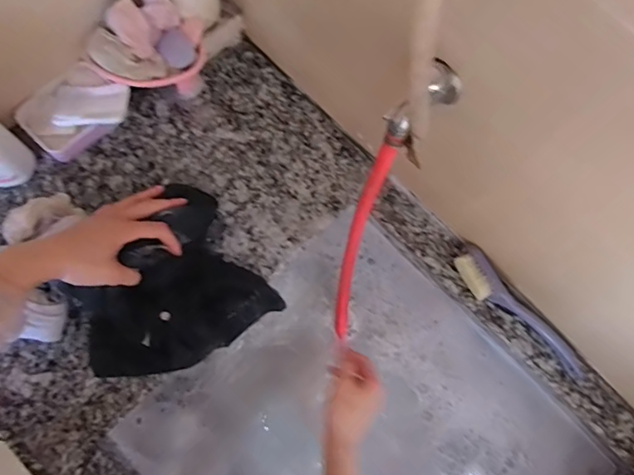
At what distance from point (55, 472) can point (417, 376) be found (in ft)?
1.688

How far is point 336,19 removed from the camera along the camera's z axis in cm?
71.4

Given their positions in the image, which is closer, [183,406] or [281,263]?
[281,263]

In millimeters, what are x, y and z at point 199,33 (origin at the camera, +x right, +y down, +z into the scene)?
(-162, -282, 662)

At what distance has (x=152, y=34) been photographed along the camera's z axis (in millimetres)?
626

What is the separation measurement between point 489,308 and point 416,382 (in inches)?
6.98

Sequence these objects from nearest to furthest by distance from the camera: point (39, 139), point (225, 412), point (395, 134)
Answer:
point (395, 134) < point (39, 139) < point (225, 412)

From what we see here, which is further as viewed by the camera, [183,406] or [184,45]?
[183,406]

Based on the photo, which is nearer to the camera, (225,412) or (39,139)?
(39,139)

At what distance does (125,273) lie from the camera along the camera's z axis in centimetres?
52.9

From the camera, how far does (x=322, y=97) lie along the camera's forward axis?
2.667 feet

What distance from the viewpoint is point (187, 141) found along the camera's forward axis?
69.2 centimetres

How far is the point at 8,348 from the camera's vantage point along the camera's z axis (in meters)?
0.599

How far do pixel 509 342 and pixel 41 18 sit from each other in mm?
735

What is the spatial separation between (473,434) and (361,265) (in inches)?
12.30

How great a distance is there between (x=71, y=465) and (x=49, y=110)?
0.479 meters

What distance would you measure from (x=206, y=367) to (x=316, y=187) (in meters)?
0.324

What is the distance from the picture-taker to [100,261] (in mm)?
505

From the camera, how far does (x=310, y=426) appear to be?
0.720 meters

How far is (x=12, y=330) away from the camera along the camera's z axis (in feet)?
1.501

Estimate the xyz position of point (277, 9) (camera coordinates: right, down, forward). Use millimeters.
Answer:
(-58, -330, 698)

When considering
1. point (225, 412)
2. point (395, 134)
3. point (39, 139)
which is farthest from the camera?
point (225, 412)

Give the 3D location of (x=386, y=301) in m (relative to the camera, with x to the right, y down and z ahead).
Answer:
(0.114, 0.104, 0.793)
